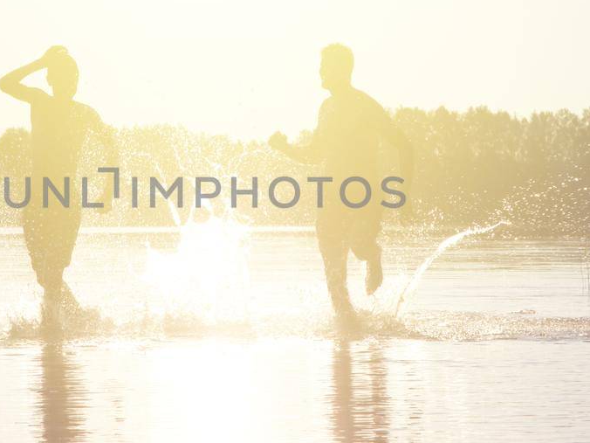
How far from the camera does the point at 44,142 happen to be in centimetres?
1737

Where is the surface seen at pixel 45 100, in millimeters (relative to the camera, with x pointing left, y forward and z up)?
(2749, 17438, 1339)

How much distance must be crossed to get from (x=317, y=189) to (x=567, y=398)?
7.13 meters

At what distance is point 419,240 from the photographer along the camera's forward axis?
228 feet

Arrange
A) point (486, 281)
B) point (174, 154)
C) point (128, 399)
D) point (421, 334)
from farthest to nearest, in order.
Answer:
point (486, 281) → point (174, 154) → point (421, 334) → point (128, 399)

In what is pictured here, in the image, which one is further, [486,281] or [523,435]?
[486,281]

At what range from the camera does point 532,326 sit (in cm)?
1717

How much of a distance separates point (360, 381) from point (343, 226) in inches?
226

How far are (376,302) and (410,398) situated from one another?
7.70 metres

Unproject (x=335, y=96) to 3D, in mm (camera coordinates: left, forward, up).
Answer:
(-445, 17531, 1372)

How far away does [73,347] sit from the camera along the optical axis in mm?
14839

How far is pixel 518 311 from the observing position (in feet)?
65.7

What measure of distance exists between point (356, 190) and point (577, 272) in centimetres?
1522

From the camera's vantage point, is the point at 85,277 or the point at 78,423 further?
the point at 85,277

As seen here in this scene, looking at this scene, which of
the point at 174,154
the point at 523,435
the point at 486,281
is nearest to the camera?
the point at 523,435

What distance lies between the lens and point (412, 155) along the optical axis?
1785 centimetres

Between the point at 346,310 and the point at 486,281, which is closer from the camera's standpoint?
the point at 346,310

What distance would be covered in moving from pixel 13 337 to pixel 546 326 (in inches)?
222

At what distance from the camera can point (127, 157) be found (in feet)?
67.2

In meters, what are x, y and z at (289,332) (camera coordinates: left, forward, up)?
(0.06, 16.22, -1.13)

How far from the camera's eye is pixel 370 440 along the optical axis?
8.86 meters

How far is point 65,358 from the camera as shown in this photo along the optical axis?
1366 cm

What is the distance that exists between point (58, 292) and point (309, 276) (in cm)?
1334
